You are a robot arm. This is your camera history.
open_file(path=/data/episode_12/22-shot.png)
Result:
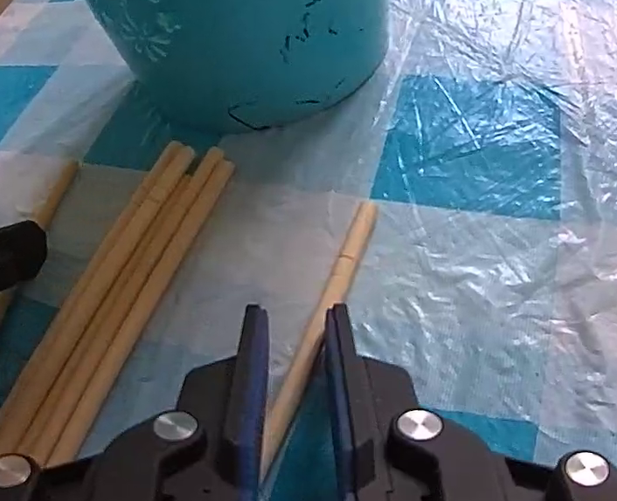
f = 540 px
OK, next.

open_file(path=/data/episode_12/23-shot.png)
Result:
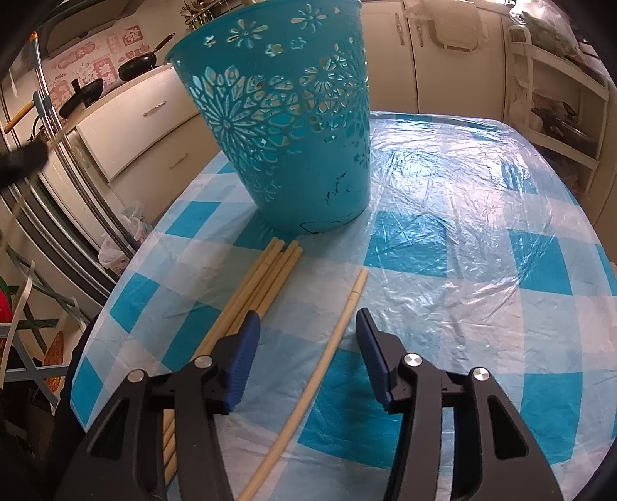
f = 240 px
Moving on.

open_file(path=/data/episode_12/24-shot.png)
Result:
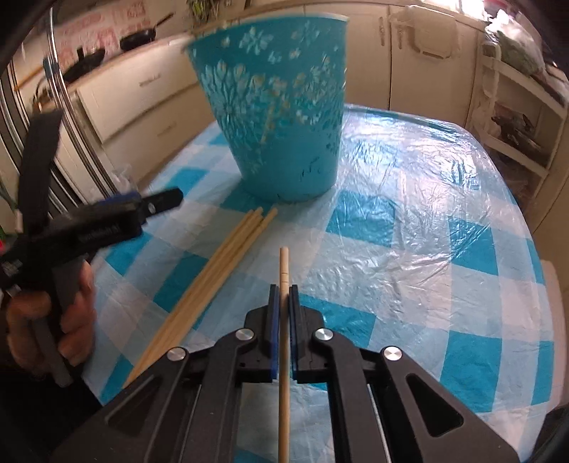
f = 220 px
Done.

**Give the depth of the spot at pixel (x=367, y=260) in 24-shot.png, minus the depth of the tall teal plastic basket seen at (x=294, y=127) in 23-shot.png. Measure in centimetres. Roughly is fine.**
4

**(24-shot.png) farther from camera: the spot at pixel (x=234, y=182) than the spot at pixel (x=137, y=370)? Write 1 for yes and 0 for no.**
1

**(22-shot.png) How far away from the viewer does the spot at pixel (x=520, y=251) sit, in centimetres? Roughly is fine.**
13

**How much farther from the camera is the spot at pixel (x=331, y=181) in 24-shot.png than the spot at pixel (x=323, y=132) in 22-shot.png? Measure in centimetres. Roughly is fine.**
3

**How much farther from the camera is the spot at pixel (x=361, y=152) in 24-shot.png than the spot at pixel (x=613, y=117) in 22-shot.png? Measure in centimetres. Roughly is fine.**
9

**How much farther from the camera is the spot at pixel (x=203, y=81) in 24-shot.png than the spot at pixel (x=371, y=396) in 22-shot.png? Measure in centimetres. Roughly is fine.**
3

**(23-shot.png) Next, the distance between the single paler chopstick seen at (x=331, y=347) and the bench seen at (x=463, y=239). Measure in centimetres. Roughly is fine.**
12

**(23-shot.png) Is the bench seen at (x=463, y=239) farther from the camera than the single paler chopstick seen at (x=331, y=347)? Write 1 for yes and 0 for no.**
1

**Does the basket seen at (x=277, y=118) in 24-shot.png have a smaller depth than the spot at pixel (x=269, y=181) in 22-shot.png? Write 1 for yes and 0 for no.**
1

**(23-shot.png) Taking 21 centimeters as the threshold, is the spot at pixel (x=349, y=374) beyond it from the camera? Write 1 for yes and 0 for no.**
0

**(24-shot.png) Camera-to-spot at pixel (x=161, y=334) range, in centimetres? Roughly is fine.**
13

